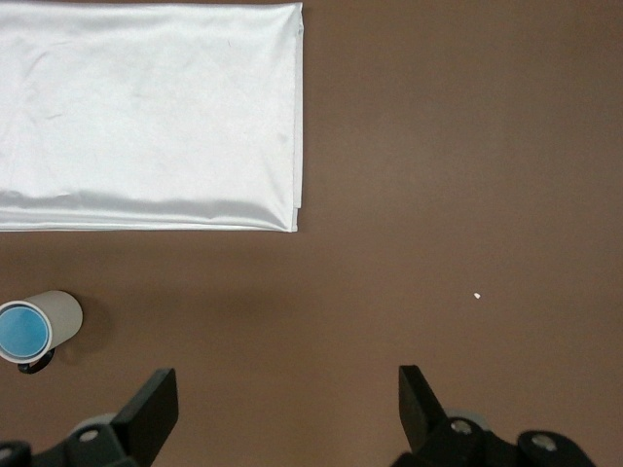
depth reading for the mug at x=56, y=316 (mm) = 565
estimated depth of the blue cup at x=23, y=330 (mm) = 545
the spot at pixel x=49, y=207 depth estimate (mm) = 608
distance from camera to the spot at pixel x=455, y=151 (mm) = 597
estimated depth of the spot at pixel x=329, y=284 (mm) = 620
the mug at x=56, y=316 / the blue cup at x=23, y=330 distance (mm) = 43
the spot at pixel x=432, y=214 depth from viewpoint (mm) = 607
